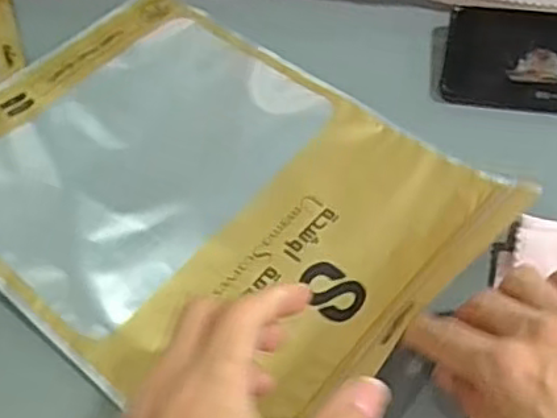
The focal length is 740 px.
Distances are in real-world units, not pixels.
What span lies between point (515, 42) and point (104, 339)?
0.333 meters

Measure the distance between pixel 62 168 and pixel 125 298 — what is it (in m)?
0.112

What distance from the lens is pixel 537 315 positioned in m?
0.321

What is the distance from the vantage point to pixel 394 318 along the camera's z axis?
1.292ft

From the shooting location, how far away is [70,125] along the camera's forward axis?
534 millimetres

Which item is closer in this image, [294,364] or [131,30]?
[294,364]

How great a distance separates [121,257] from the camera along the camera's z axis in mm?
473

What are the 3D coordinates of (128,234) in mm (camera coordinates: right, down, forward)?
(-95, 16, 484)

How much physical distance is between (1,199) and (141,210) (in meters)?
0.088

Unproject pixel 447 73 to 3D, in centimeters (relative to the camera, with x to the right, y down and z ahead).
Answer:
(11.8, -9.5, 50.8)

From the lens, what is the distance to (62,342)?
0.437m

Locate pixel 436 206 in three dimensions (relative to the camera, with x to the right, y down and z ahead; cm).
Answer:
(9.9, -0.2, 45.7)

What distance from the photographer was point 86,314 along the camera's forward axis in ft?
1.486

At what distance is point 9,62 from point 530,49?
15.01 inches

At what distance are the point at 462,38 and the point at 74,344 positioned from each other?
32.4 centimetres

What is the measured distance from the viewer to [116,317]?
0.449 meters

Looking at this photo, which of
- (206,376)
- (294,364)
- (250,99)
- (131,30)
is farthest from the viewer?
(131,30)

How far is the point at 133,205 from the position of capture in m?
0.498

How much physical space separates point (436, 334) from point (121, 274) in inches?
8.08

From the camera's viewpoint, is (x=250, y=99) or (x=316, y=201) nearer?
(x=316, y=201)

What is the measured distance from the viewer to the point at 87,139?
0.526 metres

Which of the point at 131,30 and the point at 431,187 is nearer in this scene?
the point at 431,187

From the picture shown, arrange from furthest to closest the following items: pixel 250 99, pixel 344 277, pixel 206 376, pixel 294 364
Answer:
pixel 250 99, pixel 344 277, pixel 294 364, pixel 206 376
